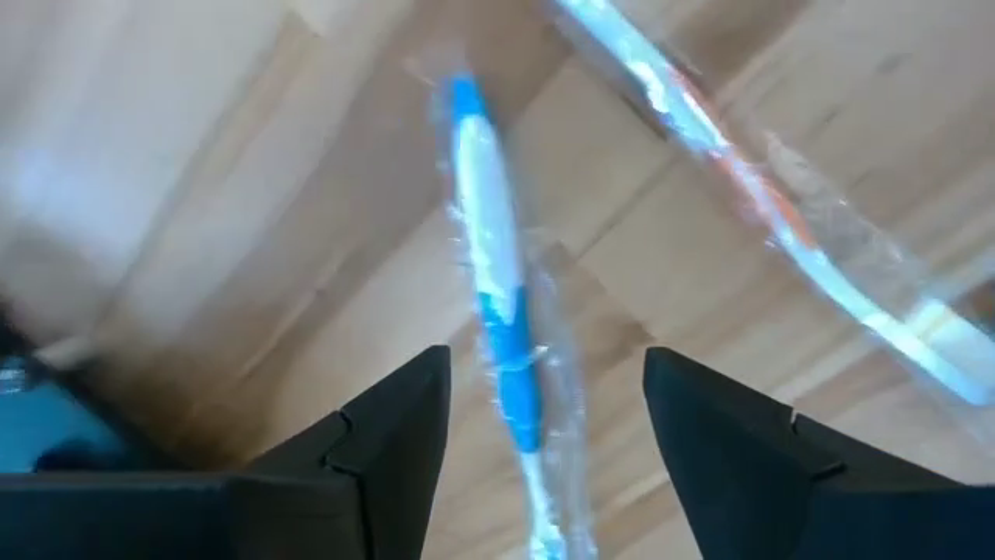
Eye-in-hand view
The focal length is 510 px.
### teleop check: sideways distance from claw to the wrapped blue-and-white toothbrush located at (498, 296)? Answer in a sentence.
The left/right gap between the gripper fingers and the wrapped blue-and-white toothbrush located at (498, 296) measures 1.1 cm to the left.

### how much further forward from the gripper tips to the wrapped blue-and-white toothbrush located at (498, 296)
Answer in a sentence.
To be level with the wrapped blue-and-white toothbrush located at (498, 296), the gripper must still advance 4.2 cm.

